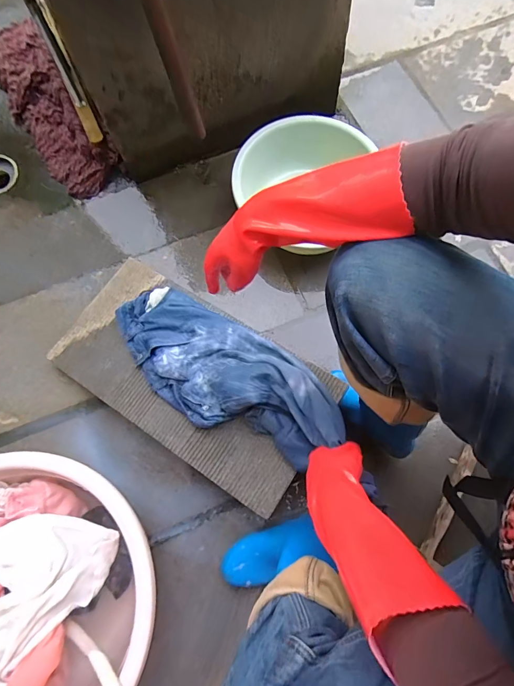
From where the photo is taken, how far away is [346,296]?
37.6 centimetres

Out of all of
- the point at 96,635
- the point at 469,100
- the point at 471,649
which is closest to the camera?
the point at 471,649

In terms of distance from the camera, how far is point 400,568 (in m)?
0.32

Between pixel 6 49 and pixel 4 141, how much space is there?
26.2 centimetres

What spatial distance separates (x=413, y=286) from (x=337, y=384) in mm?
388

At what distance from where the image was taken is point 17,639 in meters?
0.54

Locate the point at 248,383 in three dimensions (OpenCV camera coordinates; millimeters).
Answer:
(-10, 72, 630)

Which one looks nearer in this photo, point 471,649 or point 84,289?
point 471,649

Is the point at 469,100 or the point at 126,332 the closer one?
the point at 126,332

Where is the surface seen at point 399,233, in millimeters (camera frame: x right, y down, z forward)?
(145, -109, 356)

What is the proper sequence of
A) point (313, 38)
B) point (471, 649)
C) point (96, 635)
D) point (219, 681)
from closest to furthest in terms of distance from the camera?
1. point (471, 649)
2. point (96, 635)
3. point (219, 681)
4. point (313, 38)

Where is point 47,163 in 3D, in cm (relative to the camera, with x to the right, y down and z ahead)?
(-55.0, -47.4, 103.1)

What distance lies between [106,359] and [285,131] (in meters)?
0.66

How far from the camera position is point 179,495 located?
2.503 feet

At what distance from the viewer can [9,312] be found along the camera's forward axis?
902 mm

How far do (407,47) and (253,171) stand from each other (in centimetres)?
74.7

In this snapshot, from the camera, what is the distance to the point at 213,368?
2.284 ft

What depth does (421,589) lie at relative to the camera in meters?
0.30

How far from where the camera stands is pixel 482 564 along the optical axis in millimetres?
396

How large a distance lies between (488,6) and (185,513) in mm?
1822

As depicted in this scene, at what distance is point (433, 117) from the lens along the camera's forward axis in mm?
1038

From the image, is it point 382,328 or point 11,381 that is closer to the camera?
point 382,328

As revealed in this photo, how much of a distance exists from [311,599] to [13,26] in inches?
62.54
